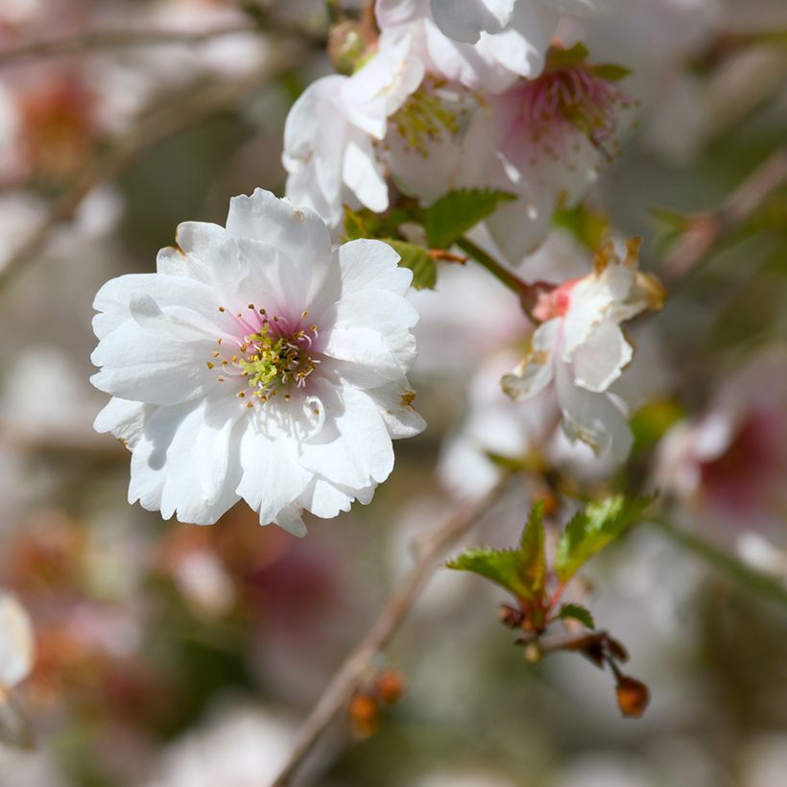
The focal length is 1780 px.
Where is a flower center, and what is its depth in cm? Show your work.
Position in the image: (267, 355)
Endpoints: (208, 368), (317, 337)
Span in the image = sqrt((317 - 208)^2 + (368 - 337)^2) = 113 px
Real span ≈ 1.2 cm
Depth = focal length * real span / span in the image = 1780 * 1.2 / 113 = 18.9 cm
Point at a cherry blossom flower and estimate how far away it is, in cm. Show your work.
Position in the image: (258, 368)
Endpoints: (131, 451), (405, 270)
Span in the image = sqrt((405 - 131)^2 + (451 - 270)^2) = 328 px
Real span ≈ 3.4 cm
Depth = focal length * real span / span in the image = 1780 * 3.4 / 328 = 18.5 cm
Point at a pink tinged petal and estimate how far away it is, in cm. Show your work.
Position in the image: (154, 290)
Endpoints: (93, 303), (215, 293)
Span in the image = sqrt((215 - 93)^2 + (303 - 293)^2) = 122 px
Real span ≈ 1.3 cm
Depth = focal length * real span / span in the image = 1780 * 1.3 / 122 = 19.0 cm
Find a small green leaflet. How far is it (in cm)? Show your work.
Position in the image: (595, 531)
Endpoints: (555, 566), (652, 497)
Span in the image = sqrt((652 - 555)^2 + (566 - 497)^2) = 119 px
Real span ≈ 1.3 cm
Depth = focal length * real span / span in the image = 1780 * 1.3 / 119 = 19.4 cm
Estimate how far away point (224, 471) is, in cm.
18.5
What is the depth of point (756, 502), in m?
0.259
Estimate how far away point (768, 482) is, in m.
0.263
